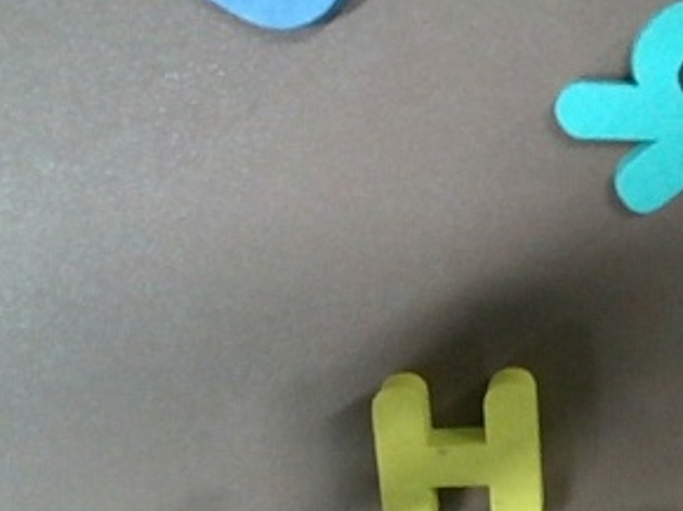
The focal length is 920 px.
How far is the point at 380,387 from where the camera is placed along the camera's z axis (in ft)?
0.553

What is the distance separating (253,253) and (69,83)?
4.3cm

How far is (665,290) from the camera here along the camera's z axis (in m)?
0.152

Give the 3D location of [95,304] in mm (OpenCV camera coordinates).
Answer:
(-44, 9, 177)

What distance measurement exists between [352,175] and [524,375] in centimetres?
4.6

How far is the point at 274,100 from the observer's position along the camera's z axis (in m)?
0.159

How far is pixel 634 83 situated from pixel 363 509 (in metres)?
0.094

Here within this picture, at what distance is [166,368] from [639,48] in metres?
0.103

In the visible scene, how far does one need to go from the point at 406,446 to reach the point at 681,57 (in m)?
0.081

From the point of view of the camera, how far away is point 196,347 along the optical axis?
0.175 meters

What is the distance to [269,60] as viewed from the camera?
0.158 metres

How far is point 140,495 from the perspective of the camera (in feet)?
0.609

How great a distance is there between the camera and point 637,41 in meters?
0.138

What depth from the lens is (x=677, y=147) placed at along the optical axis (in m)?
0.139

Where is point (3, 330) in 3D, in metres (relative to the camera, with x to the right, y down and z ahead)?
(-0.062, 0.014, 0.183)

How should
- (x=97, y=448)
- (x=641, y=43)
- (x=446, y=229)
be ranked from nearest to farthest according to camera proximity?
1. (x=641, y=43)
2. (x=446, y=229)
3. (x=97, y=448)

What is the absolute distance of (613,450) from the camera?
0.162 meters

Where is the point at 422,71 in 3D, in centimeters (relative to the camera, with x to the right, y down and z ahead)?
(1.4, -3.1, 15.2)

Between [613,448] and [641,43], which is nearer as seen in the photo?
[641,43]

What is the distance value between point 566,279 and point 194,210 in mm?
67

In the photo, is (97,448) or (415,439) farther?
(97,448)

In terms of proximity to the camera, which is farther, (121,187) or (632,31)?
(121,187)

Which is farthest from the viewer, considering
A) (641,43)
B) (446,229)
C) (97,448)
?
(97,448)
